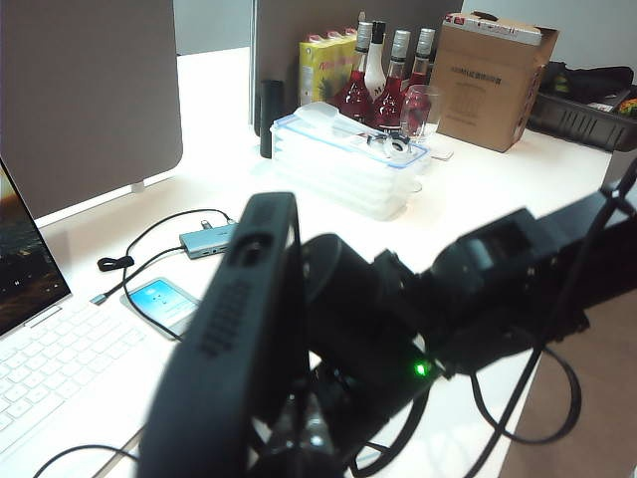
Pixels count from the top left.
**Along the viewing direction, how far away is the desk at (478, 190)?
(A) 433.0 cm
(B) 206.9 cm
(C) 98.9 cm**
C

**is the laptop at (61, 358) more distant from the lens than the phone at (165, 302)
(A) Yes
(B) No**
B

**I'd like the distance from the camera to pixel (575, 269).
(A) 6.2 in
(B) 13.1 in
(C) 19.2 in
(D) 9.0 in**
D

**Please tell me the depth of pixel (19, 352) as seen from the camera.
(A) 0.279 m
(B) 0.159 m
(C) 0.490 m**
C

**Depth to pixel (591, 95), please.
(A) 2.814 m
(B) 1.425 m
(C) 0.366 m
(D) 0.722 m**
B

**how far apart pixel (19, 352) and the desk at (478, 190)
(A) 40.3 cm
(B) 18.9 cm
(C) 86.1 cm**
C

